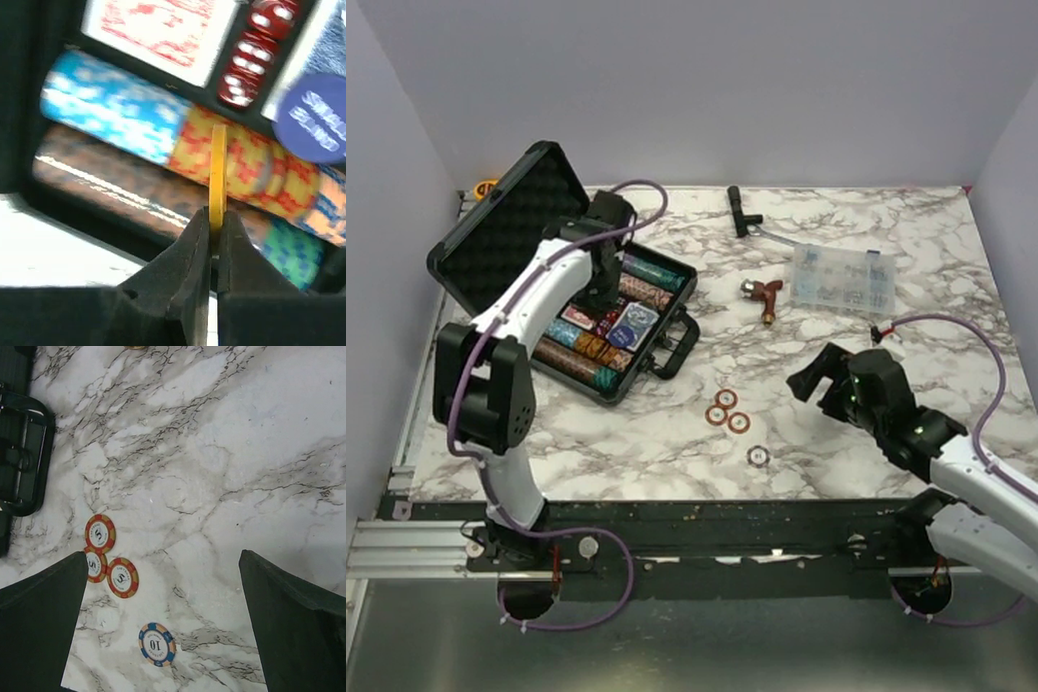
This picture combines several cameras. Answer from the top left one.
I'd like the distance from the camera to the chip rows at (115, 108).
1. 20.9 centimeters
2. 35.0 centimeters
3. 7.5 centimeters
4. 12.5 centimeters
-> 1
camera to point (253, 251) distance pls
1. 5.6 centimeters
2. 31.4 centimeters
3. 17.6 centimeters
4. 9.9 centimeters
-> 4
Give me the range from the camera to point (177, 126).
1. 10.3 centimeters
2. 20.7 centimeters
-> 2
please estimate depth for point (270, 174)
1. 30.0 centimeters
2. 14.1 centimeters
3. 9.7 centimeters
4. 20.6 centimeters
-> 4
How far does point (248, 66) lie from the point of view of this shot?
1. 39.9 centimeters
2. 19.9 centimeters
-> 2
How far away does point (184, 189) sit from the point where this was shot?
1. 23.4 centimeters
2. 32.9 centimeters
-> 1
